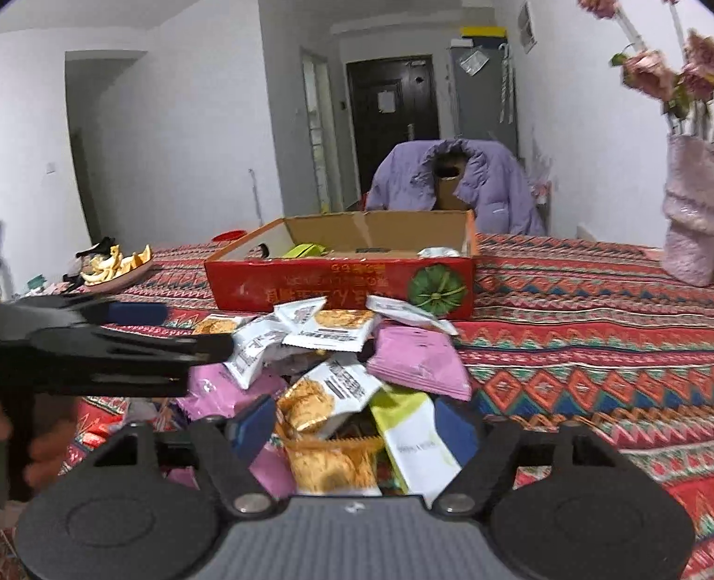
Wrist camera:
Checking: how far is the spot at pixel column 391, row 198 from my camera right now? Around 127.0 centimeters
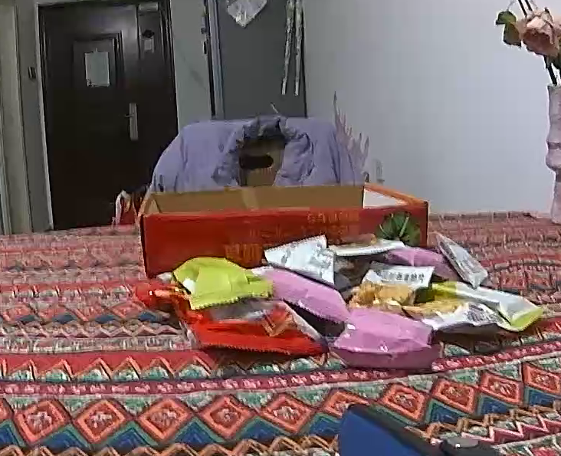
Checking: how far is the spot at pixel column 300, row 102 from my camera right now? Around 338.7 centimeters
